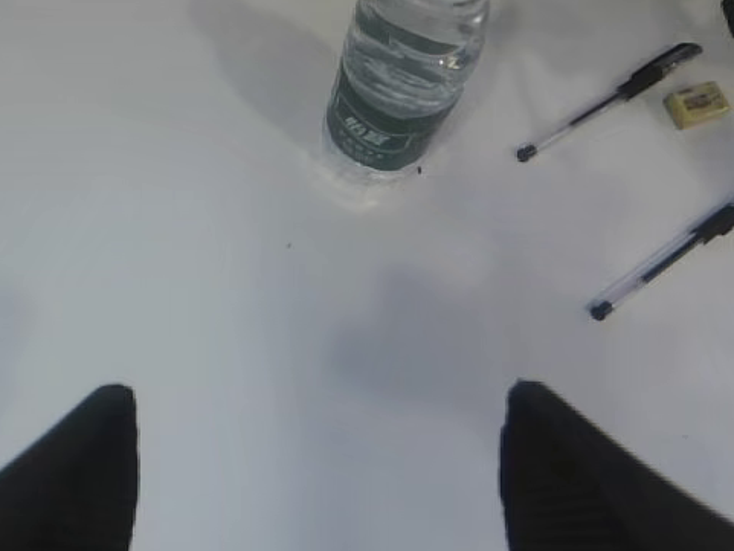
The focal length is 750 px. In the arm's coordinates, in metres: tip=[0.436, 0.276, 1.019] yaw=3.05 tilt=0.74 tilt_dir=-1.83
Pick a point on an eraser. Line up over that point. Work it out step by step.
Eraser: at (695, 104)
Going straight down, the gripper lands at: (231, 490)
Gap right in the picture: about 0.268 m
Gap up in the picture: about 0.225 m
Picture right, in the arm's axes = (cos(yaw), sin(yaw)) = (cos(3.05), sin(3.05)) = (-0.996, 0.091)
Picture up, in the arm's axes = (-sin(yaw), cos(yaw)) = (-0.091, -0.996)
Move = gap right * picture right + gap up * picture up = 0.268 * (-0.996, 0.091) + 0.225 * (-0.091, -0.996) = (-0.287, -0.200) m
New position = tip + move = (0.436, 0.276) + (-0.287, -0.200) = (0.149, 0.076) m
Distance to move = sqrt((-0.287)^2 + (-0.200)^2) = 0.350 m
Already lined up (within 0.02 m)? 0.350 >= 0.02, so no
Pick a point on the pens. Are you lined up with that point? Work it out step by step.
Pens: at (611, 103)
Going straight down, the gripper lands at: (231, 490)
Gap right in the picture: about 0.218 m
Gap up in the picture: about 0.227 m
Picture right, in the arm's axes = (cos(yaw), sin(yaw)) = (cos(3.05), sin(3.05)) = (-0.996, 0.091)
Picture up, in the arm's axes = (-sin(yaw), cos(yaw)) = (-0.091, -0.996)
Move = gap right * picture right + gap up * picture up = 0.218 * (-0.996, 0.091) + 0.227 * (-0.091, -0.996) = (-0.238, -0.206) m
New position = tip + move = (0.436, 0.276) + (-0.238, -0.206) = (0.198, 0.070) m
Distance to move = sqrt((-0.238)^2 + (-0.206)^2) = 0.315 m
Lined up (within 0.02 m)? 0.315 >= 0.02, so no
